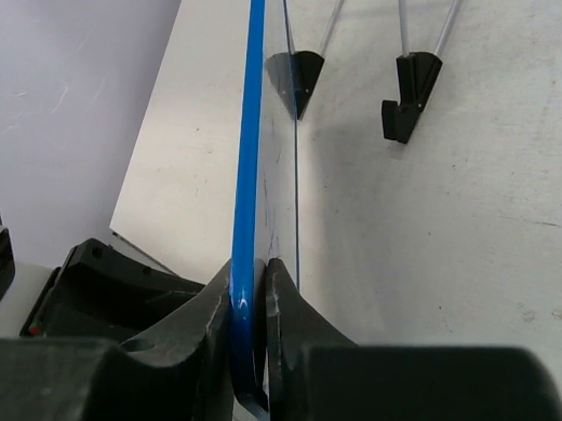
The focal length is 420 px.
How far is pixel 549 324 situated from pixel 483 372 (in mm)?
253

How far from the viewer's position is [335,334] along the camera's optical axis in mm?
86

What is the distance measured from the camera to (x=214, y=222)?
541 millimetres

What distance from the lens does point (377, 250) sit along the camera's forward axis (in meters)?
0.34

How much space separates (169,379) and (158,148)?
74.1cm

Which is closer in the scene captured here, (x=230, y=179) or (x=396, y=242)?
(x=396, y=242)

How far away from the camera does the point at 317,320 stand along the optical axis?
0.301ft

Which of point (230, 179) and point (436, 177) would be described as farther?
point (230, 179)

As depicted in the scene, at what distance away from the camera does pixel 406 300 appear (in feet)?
1.02

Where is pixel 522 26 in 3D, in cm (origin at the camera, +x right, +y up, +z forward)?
(17.0, 12.9, 30.0)

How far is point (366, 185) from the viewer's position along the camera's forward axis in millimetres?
369

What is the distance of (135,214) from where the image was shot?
0.75m

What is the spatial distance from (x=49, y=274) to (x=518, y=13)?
36.2 cm

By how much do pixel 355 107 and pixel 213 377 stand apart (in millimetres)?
361

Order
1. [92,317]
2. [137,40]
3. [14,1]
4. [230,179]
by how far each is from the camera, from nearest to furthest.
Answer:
1. [92,317]
2. [230,179]
3. [14,1]
4. [137,40]

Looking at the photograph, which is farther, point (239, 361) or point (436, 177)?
point (436, 177)

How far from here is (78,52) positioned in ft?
2.61

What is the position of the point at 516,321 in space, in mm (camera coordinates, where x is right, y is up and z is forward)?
(142, -67, 255)

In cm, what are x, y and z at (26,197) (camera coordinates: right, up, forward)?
(-47.6, 2.5, 77.7)

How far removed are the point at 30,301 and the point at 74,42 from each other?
2.337ft

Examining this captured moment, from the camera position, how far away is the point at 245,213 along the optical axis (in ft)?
0.41

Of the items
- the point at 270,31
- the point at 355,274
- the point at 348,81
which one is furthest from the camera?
the point at 348,81

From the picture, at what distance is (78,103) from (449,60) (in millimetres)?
709
